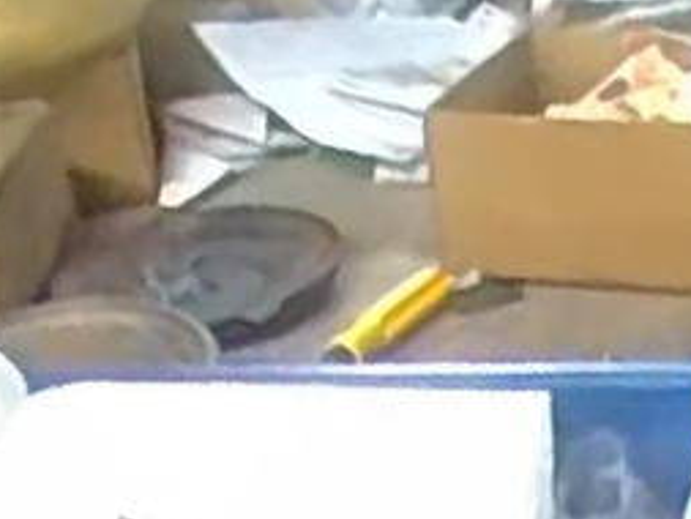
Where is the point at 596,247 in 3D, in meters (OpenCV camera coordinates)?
(0.095, -0.005, 0.727)

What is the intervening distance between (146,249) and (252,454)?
0.309 m

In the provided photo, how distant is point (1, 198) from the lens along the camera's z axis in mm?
785

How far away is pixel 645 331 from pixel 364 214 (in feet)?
0.606

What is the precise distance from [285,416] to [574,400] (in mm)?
79

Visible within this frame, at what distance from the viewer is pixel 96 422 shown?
53.0cm

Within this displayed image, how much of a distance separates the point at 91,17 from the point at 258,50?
9.0 cm

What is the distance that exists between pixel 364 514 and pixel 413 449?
0.022 meters

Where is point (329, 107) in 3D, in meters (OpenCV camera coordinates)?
(-0.007, -0.069, 0.887)

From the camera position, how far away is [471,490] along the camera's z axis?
517mm

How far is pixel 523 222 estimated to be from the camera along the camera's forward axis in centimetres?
73.6

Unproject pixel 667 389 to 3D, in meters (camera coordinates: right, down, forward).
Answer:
(0.088, 0.035, 0.519)

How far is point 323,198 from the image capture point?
2.897ft

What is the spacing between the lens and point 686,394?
0.517 m

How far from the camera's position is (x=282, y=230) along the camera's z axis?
0.807m

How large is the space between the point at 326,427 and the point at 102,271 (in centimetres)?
30.5

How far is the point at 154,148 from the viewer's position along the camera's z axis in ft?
2.944

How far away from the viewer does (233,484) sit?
0.528 meters
